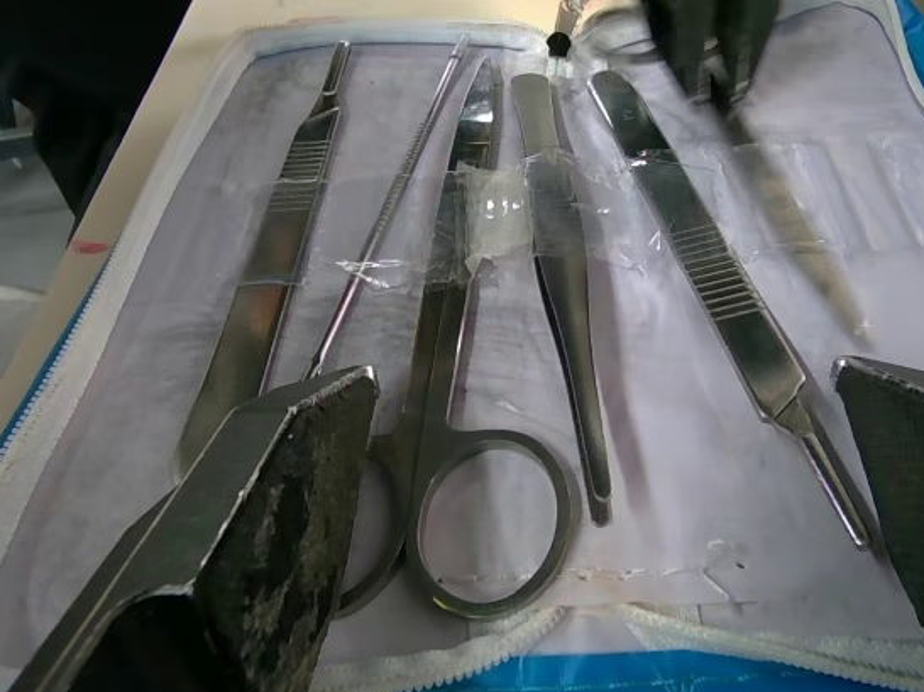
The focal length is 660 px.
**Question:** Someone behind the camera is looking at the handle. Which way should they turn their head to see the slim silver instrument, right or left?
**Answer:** Right

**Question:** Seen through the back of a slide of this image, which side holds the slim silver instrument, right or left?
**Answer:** Left

